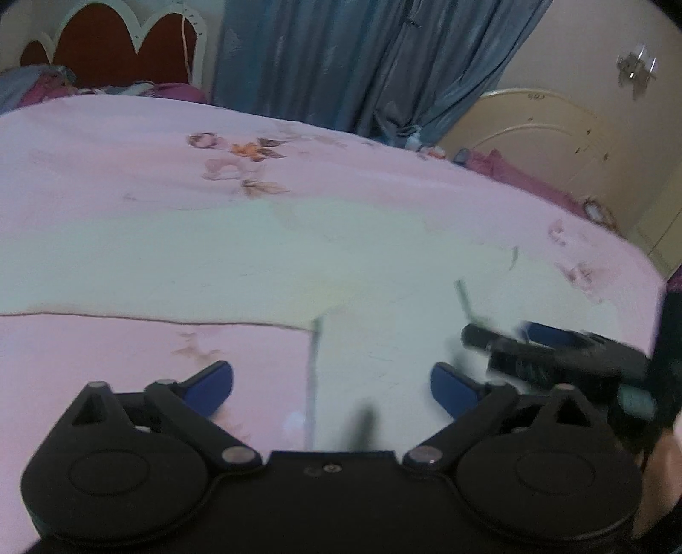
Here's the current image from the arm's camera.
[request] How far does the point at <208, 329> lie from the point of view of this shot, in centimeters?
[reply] ~21.0cm
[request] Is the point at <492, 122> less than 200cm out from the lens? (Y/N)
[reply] Y
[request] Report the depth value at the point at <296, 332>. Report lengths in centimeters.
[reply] ~22.8cm
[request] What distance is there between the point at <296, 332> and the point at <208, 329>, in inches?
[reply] ~2.5in
